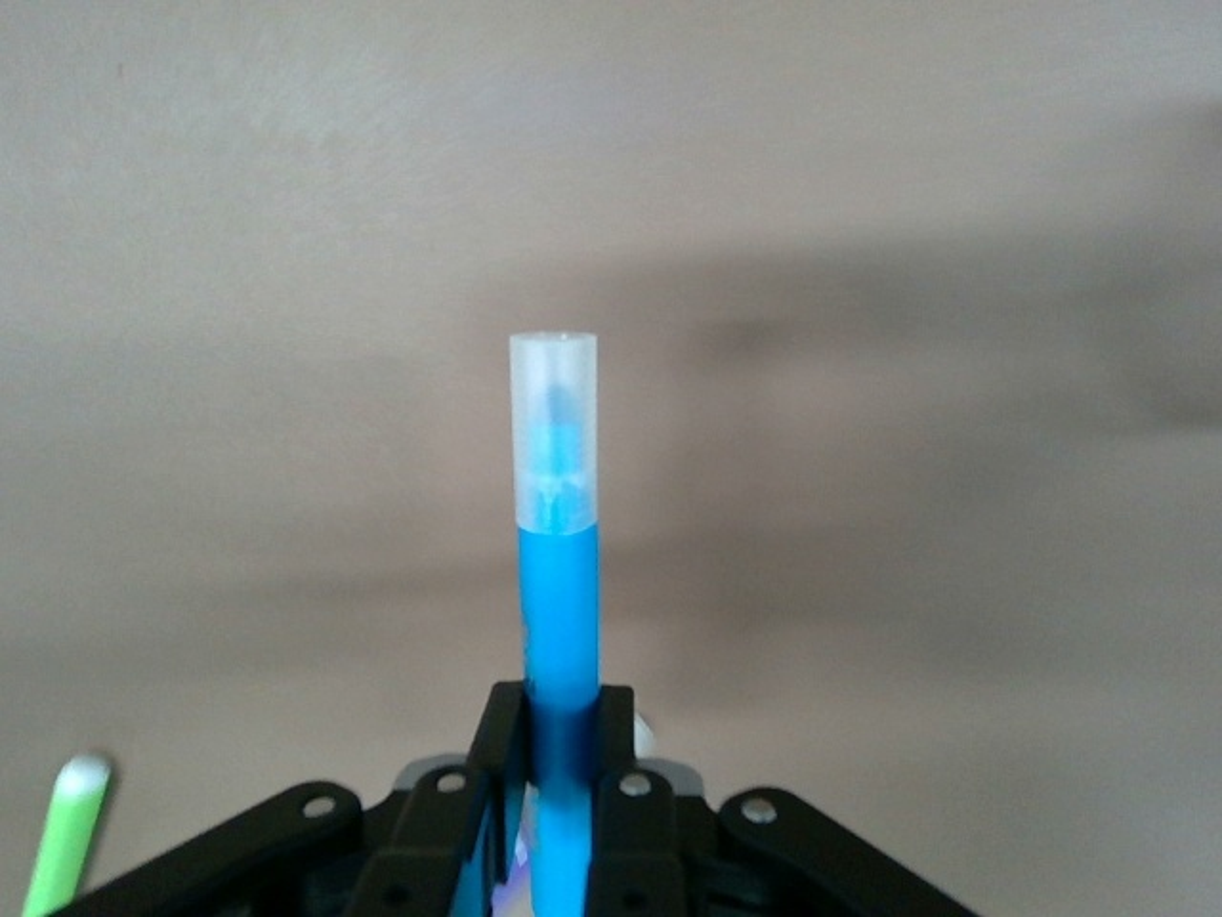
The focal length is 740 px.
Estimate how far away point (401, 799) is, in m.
0.121
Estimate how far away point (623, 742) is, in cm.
13.5
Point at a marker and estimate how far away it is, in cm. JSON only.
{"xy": [554, 363], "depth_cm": 12.4}
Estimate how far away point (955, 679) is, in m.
0.251
